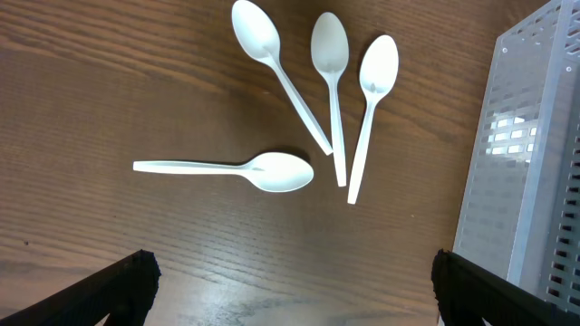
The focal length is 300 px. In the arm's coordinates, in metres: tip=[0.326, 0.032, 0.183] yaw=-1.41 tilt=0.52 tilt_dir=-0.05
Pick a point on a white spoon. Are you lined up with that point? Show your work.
White spoon: at (278, 172)
Spot straight below the gripper: (267, 207)
Error right in the picture ≈ 0.010 m
Error up in the picture ≈ 0.034 m
Picture right, in the arm's axes = (cos(yaw), sin(yaw)) = (cos(-1.41), sin(-1.41)) = (0.160, -0.987)
Picture up, in the arm's axes = (-sin(yaw), cos(yaw)) = (0.987, 0.160)
Move = error right * picture right + error up * picture up = 0.010 * (0.160, -0.987) + 0.034 * (0.987, 0.160) = (0.035, -0.004) m
Target = tip + move = (0.326, 0.032) + (0.035, -0.004) = (0.361, 0.028) m
Length of the move = sqrt(0.035^2 + (-0.004)^2) = 0.035 m
Lined up (within 0.02 m)? 0.035 >= 0.02, so no
